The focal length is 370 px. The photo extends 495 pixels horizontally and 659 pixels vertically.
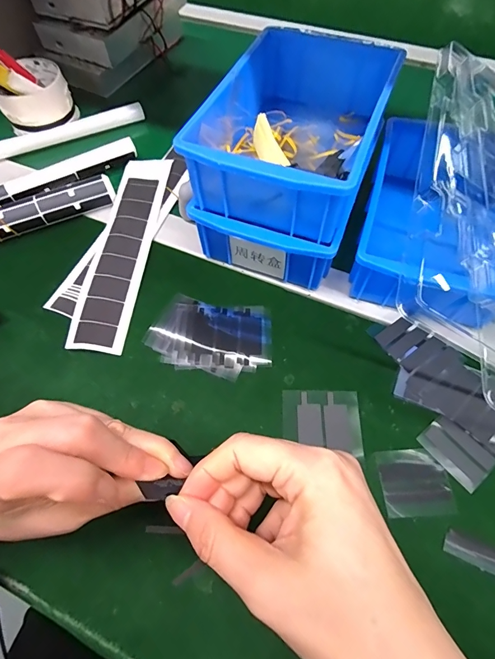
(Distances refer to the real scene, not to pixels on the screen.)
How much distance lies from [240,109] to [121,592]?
0.402 m

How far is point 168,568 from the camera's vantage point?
246 mm

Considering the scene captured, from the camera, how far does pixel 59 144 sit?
474 mm

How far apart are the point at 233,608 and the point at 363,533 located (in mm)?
150

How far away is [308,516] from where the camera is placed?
0.471 ft

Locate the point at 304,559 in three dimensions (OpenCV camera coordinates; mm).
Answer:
(21, 86, 137)

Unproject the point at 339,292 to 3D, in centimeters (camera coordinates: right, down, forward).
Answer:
(8.8, -3.6, 35.1)

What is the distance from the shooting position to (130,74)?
1.785 feet

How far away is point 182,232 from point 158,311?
0.100 m

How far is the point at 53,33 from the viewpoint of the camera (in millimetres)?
500

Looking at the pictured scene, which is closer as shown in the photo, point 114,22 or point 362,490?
point 362,490

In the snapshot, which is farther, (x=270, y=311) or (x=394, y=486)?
(x=270, y=311)

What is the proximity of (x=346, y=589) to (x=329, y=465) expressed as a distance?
0.137 feet

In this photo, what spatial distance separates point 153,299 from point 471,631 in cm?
34.3

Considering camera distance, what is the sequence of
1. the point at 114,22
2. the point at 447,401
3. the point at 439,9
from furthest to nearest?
the point at 439,9 > the point at 114,22 > the point at 447,401

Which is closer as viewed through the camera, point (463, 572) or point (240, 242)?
point (463, 572)

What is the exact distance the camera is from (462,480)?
26.9 cm

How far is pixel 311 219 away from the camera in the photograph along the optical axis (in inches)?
11.00

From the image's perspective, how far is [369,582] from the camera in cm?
13.0

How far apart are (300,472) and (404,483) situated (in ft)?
0.531

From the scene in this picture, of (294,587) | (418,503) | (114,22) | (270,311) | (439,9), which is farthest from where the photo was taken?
(439,9)

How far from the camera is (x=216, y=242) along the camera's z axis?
350mm

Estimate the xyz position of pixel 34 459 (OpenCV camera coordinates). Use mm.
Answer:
(-81, 49, 139)
